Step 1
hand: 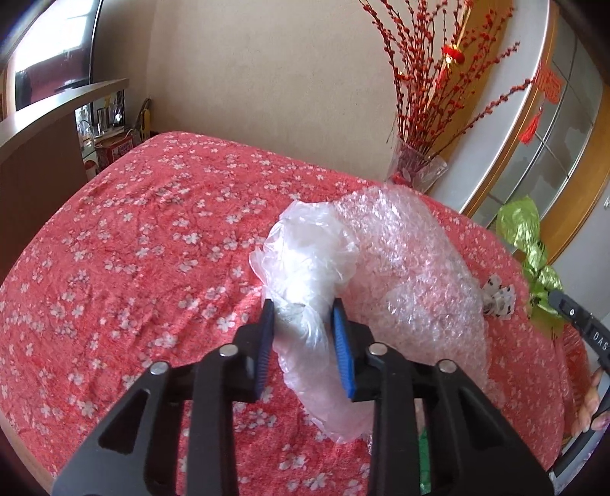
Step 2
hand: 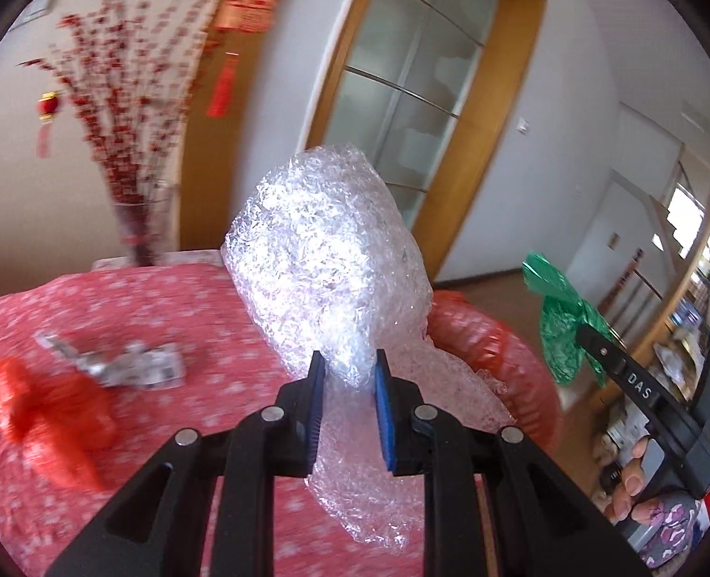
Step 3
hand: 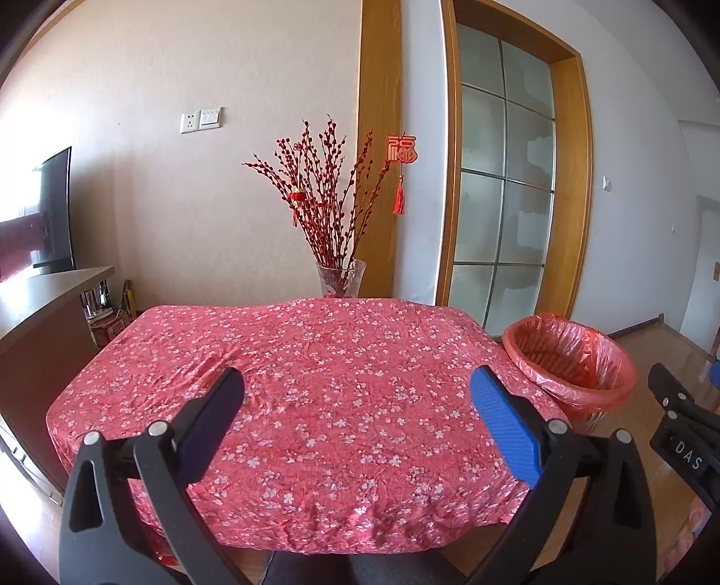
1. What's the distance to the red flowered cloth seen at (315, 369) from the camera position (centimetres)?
36.4 cm.
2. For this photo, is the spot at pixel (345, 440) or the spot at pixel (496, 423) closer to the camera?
The closer one is the spot at pixel (496, 423).
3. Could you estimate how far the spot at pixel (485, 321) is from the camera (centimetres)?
Roughly 165.9 cm from the viewpoint.
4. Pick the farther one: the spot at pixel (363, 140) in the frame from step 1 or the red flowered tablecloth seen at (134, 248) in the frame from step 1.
The spot at pixel (363, 140) in the frame from step 1 sits farther back.
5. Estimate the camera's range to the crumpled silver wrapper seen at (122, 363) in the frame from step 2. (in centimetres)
Somewhere near 18.0 cm.
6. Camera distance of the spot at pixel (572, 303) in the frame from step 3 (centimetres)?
135.7 cm, roughly.
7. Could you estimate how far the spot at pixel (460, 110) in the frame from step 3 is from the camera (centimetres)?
It's about 88.4 cm away.
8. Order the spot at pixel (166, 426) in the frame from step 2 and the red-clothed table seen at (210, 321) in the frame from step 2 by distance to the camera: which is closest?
The spot at pixel (166, 426) in the frame from step 2, it seems.
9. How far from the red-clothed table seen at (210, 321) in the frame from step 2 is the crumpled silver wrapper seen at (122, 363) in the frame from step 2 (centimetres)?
~10.7 cm
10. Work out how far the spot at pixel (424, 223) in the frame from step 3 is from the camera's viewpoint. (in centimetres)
Roughly 105.4 cm.
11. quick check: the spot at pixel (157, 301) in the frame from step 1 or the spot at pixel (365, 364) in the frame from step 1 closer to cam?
The closer one is the spot at pixel (365, 364) in the frame from step 1.
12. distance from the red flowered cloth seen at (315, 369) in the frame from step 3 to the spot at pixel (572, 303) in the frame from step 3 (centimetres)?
That's roughly 172.2 cm.
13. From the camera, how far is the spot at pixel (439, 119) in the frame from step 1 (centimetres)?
Its depth is about 36.4 cm.
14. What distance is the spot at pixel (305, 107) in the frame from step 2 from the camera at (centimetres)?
About 71.7 cm from the camera.
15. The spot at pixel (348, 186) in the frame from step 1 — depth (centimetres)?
Looks like 27.0 cm.
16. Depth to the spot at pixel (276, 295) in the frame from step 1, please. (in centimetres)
It's about 11.8 cm away.
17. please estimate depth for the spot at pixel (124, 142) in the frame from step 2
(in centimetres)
I'd estimate 30.5 cm.
